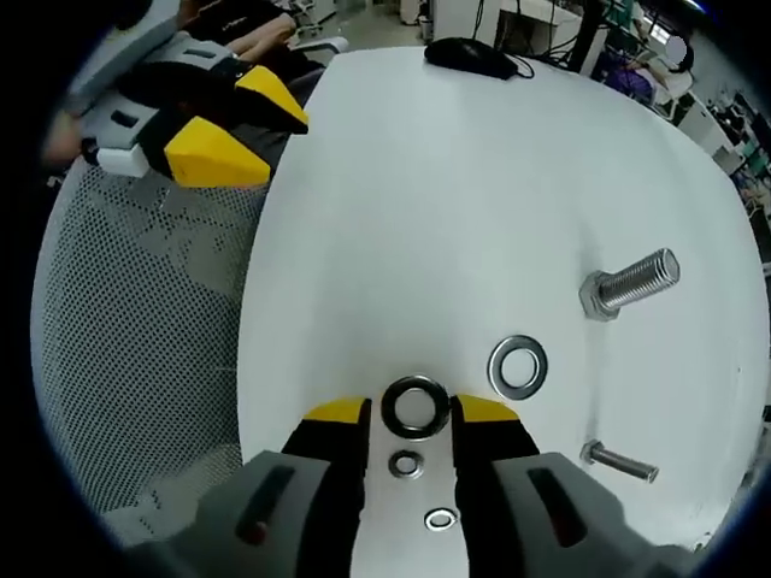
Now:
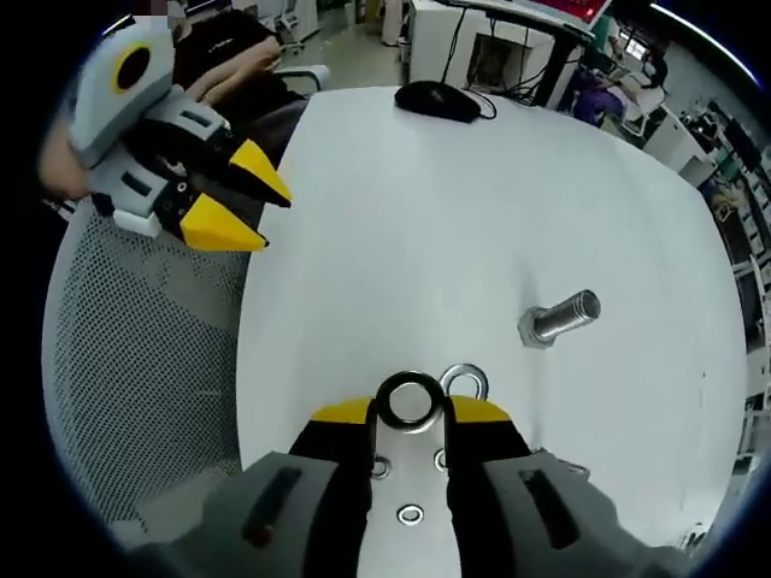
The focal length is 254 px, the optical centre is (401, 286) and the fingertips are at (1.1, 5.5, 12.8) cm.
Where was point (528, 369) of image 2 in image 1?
[589, 343]
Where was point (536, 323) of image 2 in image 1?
[601, 290]
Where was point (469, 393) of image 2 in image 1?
[524, 371]
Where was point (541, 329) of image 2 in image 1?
[606, 297]
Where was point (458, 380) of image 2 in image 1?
[513, 355]
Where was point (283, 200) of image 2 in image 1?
[299, 124]
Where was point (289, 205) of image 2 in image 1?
[306, 131]
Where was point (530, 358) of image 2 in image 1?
[592, 330]
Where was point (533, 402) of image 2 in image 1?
[592, 382]
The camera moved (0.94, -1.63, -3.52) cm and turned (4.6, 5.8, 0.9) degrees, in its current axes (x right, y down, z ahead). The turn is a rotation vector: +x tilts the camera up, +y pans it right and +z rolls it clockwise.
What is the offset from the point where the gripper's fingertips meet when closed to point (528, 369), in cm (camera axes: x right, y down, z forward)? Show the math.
In image 1: (589, 343)
Lens distortion: too large to triangulate
Estimated depth ≈ 16.8 cm
Right of the camera ≈ 9.6 cm
Down from the camera ≈ 6.3 cm
Offset = (right, down, depth) - fingertips = (9.6, 6.3, 16.8) - (1.1, 5.5, 12.8) = (8.5, 0.8, 4.0) cm
Between the fingers? no
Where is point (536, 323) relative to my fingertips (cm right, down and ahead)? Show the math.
In image 1: (601, 290)
Lens distortion: too large to triangulate
Estimated depth ≈ 16.4 cm
Right of the camera ≈ 9.8 cm
Down from the camera ≈ 2.7 cm
Offset = (right, down, depth) - fingertips = (9.8, 2.7, 16.4) - (1.1, 5.5, 12.8) = (8.7, -2.8, 3.6) cm
Between the fingers? no
